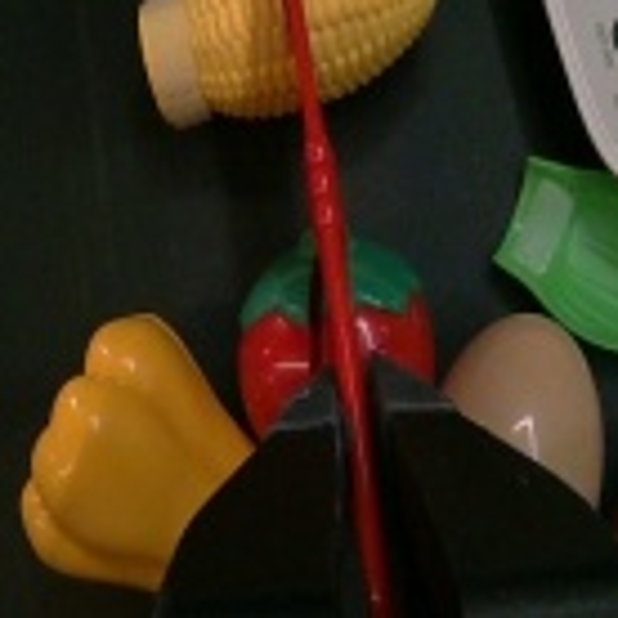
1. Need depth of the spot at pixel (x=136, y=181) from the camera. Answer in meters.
0.218
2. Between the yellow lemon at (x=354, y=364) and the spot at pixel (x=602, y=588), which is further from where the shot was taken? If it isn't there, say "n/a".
n/a
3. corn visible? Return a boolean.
true
